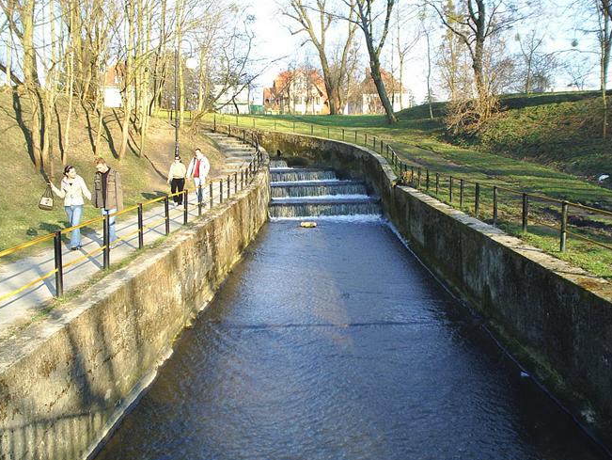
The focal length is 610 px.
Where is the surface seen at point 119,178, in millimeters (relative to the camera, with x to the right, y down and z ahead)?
(-3723, -1036, 12194)

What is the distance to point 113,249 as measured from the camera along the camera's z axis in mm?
10929

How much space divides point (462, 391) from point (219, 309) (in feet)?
18.1

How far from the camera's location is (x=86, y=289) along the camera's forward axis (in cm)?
780

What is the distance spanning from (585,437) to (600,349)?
43.9 inches

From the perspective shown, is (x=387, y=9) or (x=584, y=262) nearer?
(x=584, y=262)

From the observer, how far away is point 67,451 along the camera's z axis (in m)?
6.20

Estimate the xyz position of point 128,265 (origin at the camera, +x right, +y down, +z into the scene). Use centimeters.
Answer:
(-265, 53, 911)

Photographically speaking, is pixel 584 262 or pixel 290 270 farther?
pixel 290 270

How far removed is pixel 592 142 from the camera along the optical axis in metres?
27.4

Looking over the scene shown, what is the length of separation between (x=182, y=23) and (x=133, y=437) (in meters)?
21.6

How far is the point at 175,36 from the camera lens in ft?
81.1

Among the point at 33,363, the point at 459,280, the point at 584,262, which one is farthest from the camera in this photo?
the point at 459,280

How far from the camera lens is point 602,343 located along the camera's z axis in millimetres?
7011

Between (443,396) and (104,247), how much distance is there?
5296mm

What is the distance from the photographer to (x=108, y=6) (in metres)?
21.4

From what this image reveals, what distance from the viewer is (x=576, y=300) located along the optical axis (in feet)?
25.0

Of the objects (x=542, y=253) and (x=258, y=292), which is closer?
(x=542, y=253)

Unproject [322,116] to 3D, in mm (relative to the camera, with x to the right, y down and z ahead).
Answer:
(1647, -11053, 58793)

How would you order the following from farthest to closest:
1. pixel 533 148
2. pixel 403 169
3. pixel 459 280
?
pixel 533 148 → pixel 403 169 → pixel 459 280

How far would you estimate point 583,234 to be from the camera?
481 inches

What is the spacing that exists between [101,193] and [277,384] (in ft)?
18.8

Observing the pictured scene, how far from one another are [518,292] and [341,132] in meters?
35.8
